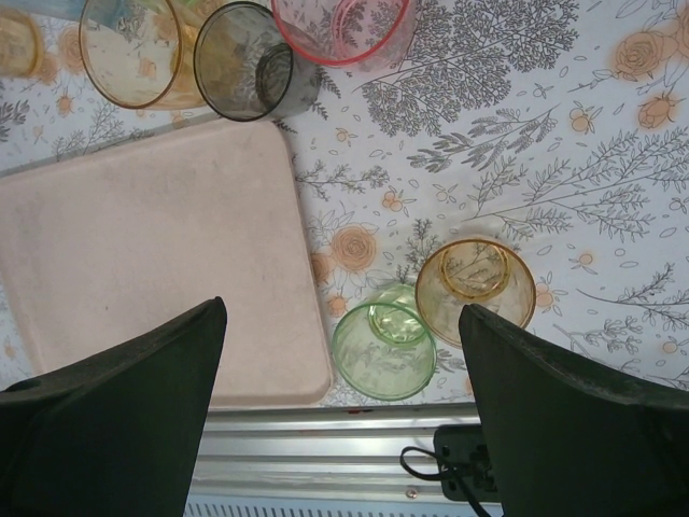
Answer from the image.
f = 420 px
In the real scene, the short green tumbler near (384, 349) and the short orange tumbler near (475, 282) are separated by 94mm, point to point.
The spot at (634, 186) lies at a distance from the spot at (193, 266) of about 374mm.
The spot at (236, 133) and the spot at (80, 306) sit about 276mm from each other.
The z-distance from the camera to the spot at (80, 306) is 466mm.
Of the spot at (182, 214) and the short green tumbler near (384, 349), the one in front from the camera's view is the short green tumbler near (384, 349).
The short orange tumbler near (475, 282) appears at a camera distance of 338mm.
The distance from the camera to the spot at (236, 133) is 366mm.
The Euclidean distance from the spot at (17, 37) to the spot at (587, 138) measures 501mm.
